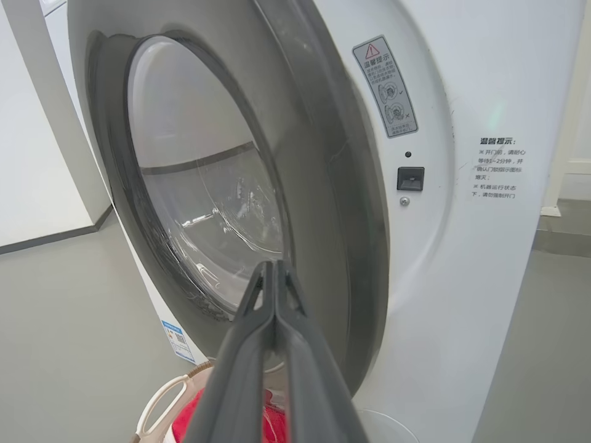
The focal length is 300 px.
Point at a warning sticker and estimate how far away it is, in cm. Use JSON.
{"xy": [385, 86], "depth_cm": 24.0}
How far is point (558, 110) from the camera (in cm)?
18.0
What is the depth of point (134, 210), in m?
0.441
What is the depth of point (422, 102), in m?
0.230
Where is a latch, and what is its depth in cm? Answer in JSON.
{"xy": [409, 178], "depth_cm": 25.9}
